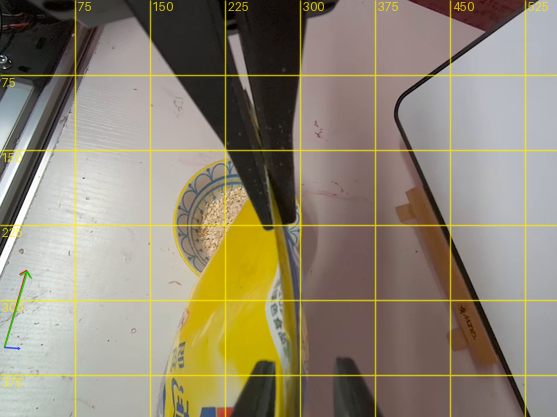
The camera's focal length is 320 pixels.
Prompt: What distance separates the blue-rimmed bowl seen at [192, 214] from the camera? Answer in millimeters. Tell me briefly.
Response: Close to 318 mm.

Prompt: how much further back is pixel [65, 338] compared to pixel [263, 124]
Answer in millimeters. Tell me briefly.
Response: Roughly 197 mm farther from the camera.

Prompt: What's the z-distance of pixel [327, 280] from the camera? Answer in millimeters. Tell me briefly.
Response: The depth is 365 mm.

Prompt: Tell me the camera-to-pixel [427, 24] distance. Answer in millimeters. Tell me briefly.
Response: Around 548 mm.

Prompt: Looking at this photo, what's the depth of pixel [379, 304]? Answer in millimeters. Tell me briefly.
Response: The depth is 371 mm.

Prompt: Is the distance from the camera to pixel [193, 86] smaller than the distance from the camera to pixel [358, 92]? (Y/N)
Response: Y

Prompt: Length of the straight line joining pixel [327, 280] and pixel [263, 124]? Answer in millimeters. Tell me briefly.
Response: That's roughly 290 mm.

